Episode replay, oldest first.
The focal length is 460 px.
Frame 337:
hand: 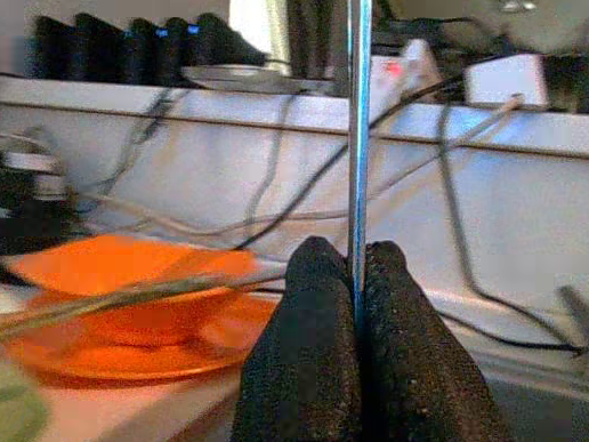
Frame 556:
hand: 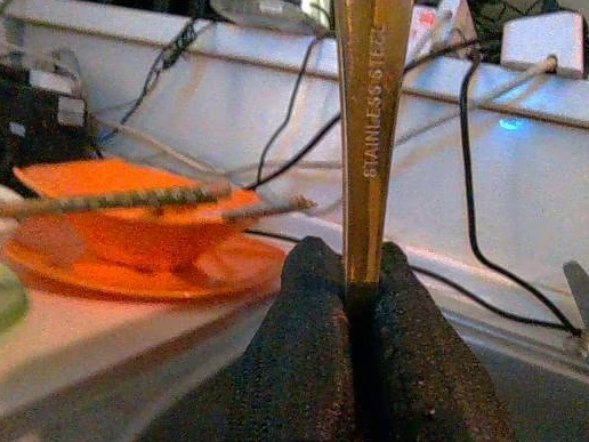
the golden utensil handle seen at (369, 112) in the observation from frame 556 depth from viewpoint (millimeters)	71
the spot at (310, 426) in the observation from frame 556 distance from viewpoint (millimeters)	54
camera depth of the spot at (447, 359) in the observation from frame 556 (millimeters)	63
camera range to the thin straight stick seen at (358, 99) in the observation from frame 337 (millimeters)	81
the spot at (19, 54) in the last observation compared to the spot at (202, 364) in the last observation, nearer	spot at (202, 364) in the last observation
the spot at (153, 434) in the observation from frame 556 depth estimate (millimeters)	216
